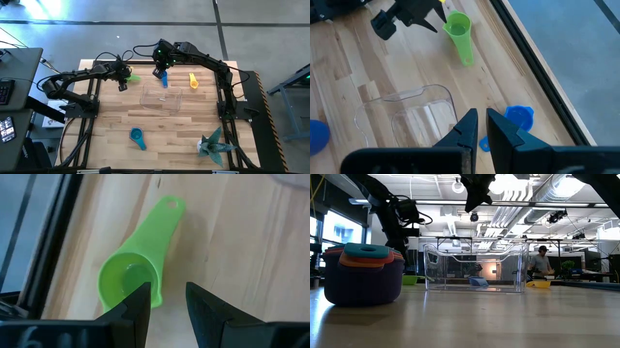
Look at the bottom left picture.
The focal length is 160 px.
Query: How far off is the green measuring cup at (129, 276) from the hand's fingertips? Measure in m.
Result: approx 0.074 m
